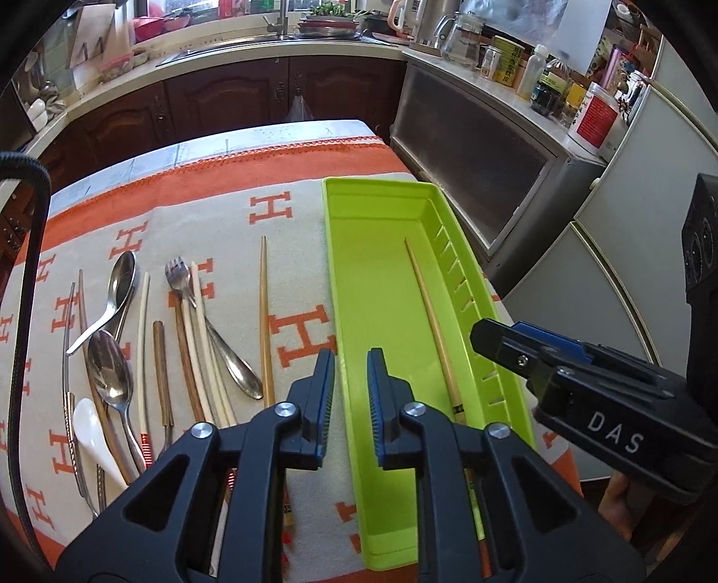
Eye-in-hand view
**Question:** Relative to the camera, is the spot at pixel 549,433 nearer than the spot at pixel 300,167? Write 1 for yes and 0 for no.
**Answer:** 1

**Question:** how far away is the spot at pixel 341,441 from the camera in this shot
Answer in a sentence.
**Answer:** The estimated depth of the spot at pixel 341,441 from the camera is 16.4 cm.

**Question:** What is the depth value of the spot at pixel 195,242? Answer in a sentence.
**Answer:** Judging by eye, the spot at pixel 195,242 is 24.3 cm from the camera.

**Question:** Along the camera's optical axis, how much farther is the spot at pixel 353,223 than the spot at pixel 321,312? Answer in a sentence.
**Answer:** The range offset of the spot at pixel 353,223 beyond the spot at pixel 321,312 is 5.8 cm.

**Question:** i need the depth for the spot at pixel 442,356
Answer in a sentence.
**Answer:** The spot at pixel 442,356 appears at a camera distance of 20.2 cm.

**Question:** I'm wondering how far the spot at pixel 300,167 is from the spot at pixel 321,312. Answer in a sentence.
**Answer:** The distance from the spot at pixel 321,312 to the spot at pixel 300,167 is 21.2 cm.

